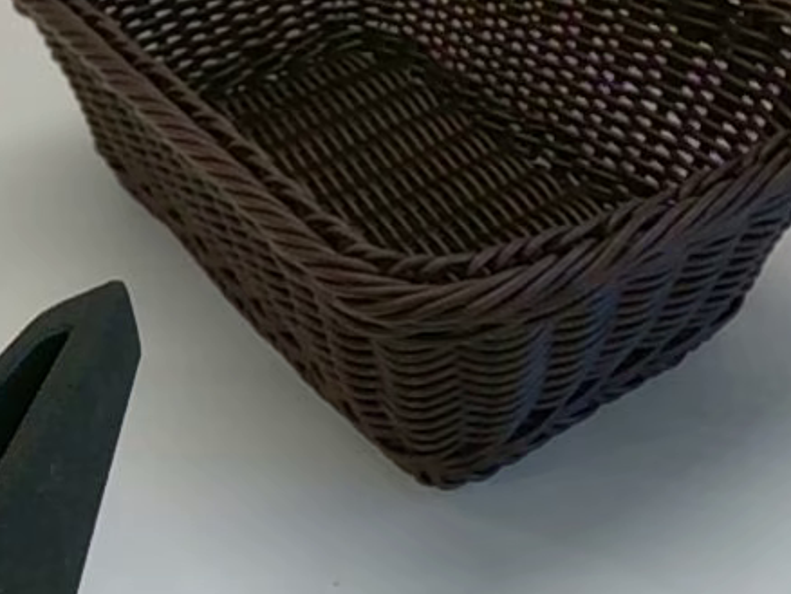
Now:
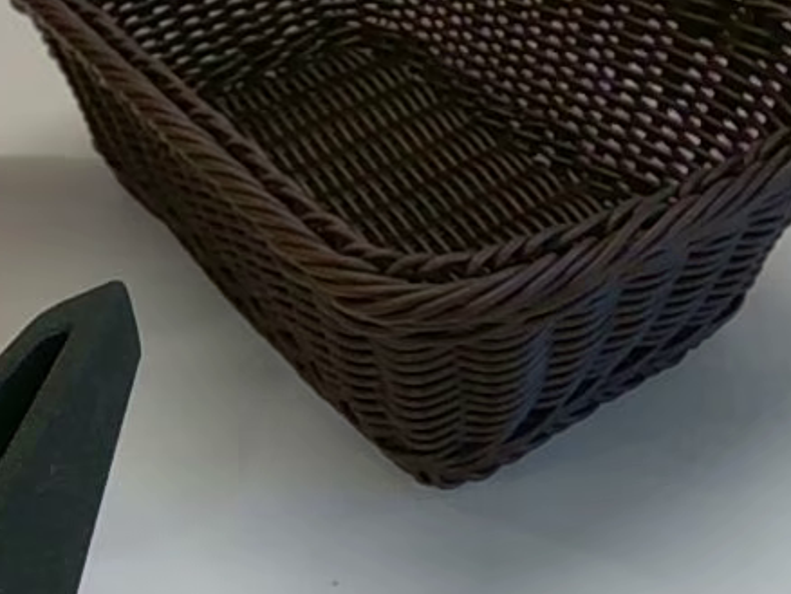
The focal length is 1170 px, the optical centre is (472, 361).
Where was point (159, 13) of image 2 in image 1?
[161, 17]
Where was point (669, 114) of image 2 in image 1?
[668, 117]
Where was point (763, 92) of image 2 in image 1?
[761, 96]
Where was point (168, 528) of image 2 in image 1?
[165, 527]
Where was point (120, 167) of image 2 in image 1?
[122, 169]
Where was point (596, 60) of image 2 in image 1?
[596, 64]
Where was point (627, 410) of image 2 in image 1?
[627, 412]
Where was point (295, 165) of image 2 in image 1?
[296, 167]
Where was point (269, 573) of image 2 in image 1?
[270, 573]
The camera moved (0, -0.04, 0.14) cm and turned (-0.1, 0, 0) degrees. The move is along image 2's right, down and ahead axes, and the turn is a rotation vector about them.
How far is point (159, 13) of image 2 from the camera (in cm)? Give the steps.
Same point in image 1: (161, 17)
Lens distortion: small
Without the rotation = (161, 17) rotated by (0.1, 0, 0) degrees = (161, 15)
Parallax in x = 161 - 159 = 2 px, too small to triangulate
Depth by eye ≈ 45.3 cm
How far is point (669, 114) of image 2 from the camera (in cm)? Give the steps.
Same point in image 1: (668, 117)
Lens distortion: small
Without the rotation = (668, 117) rotated by (0.1, 0, 0) degrees = (668, 115)
Parallax in x = 668 - 669 = -1 px, too small to triangulate
Depth by eye ≈ 39.2 cm
